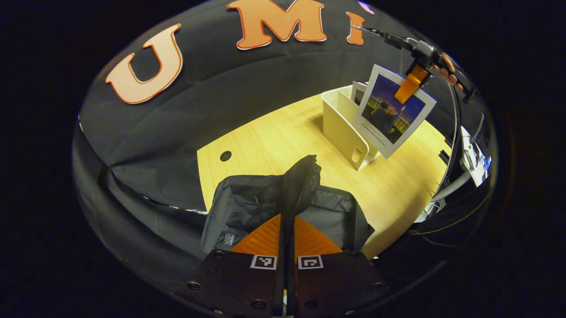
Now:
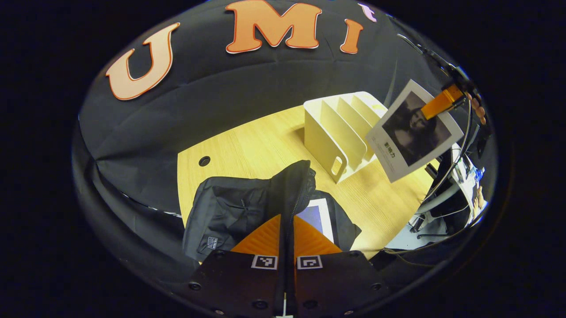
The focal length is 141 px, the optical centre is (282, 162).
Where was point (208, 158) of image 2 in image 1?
[228, 153]
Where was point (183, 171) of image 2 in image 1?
[205, 167]
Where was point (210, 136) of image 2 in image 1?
[228, 131]
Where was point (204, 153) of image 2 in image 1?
[225, 148]
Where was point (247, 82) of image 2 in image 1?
[262, 76]
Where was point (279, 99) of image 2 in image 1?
[293, 91]
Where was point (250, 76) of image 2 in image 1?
[264, 70]
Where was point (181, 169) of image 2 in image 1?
[203, 165]
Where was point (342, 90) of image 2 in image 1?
[354, 80]
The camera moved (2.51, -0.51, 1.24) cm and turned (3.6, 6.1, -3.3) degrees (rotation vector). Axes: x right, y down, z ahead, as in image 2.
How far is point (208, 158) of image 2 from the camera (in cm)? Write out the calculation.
Same point in image 1: (228, 153)
Lens distortion: too large to triangulate
Estimated depth ≈ 51.5 cm
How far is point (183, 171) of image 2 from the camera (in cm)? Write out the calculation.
Same point in image 1: (205, 167)
Lens distortion: too large to triangulate
Estimated depth ≈ 48.3 cm
